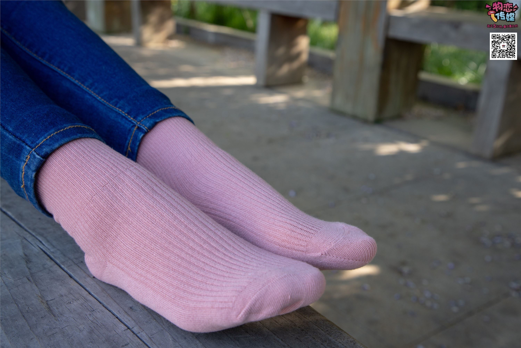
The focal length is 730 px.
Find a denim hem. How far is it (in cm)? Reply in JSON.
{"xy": [42, 157], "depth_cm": 74.0}
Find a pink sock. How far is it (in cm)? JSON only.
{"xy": [166, 243], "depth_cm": 72.4}
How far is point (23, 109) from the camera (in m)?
0.750
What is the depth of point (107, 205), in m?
0.732
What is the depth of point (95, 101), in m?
0.798
